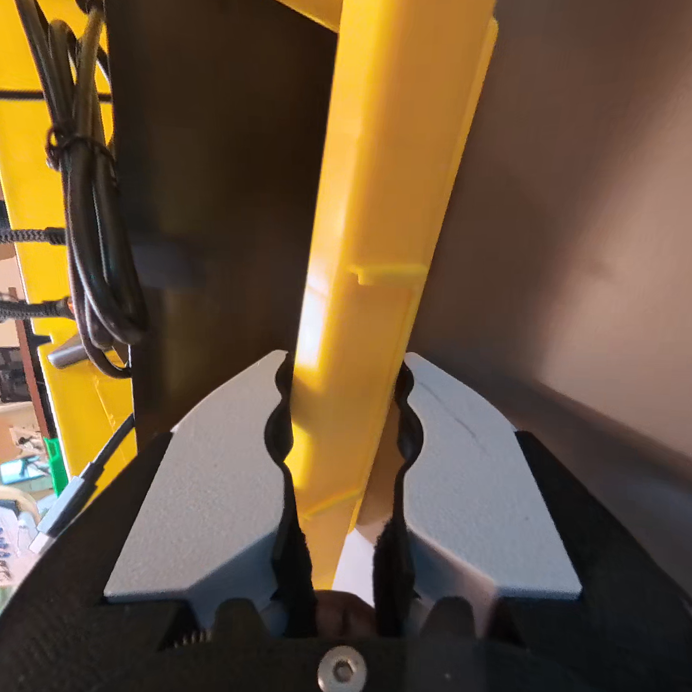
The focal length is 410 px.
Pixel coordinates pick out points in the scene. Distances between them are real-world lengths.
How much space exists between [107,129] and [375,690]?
30.3 centimetres

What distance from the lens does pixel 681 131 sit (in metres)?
0.084

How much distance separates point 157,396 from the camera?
14.7 centimetres

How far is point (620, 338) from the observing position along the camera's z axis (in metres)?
0.094

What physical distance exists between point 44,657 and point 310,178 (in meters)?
0.144

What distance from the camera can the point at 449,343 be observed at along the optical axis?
0.133 meters

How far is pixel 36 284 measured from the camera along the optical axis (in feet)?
0.925

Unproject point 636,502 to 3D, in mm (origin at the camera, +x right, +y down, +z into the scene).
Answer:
(68, 37, 93)

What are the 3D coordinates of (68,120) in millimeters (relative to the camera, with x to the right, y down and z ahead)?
(-78, -61, 123)

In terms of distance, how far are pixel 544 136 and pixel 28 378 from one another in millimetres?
2346

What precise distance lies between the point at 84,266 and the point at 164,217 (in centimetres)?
2.8

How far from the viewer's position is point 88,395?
256 mm

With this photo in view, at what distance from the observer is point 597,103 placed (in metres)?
0.096

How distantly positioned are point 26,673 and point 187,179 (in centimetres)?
12.2

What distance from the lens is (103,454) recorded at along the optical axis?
15.4cm

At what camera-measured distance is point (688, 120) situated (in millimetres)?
84

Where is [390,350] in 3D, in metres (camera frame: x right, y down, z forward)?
(0.012, 0.002, 0.111)

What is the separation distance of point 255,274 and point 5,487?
763mm
